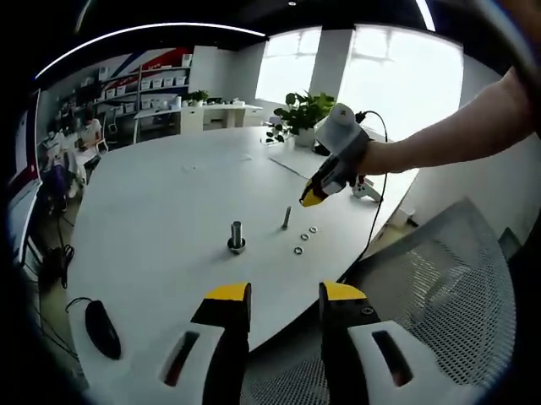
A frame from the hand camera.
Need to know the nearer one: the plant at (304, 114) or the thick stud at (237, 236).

the thick stud

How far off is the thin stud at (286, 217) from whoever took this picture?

around 405 mm

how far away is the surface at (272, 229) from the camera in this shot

around 420 mm

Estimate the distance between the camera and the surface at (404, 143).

around 222 mm

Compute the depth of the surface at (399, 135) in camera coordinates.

around 2033 mm

